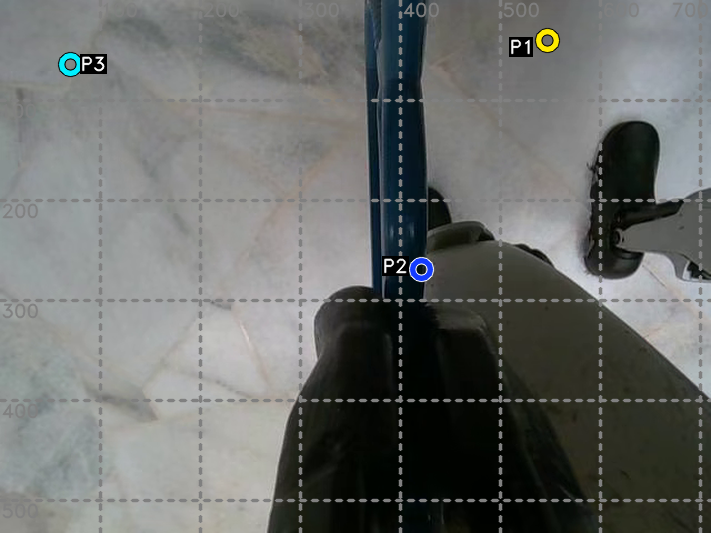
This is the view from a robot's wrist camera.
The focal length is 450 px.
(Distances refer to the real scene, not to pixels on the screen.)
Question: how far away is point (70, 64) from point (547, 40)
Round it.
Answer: 60 centimetres

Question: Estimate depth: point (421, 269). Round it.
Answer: 8 centimetres

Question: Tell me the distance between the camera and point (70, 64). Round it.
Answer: 58 centimetres

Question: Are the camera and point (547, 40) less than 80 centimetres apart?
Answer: yes

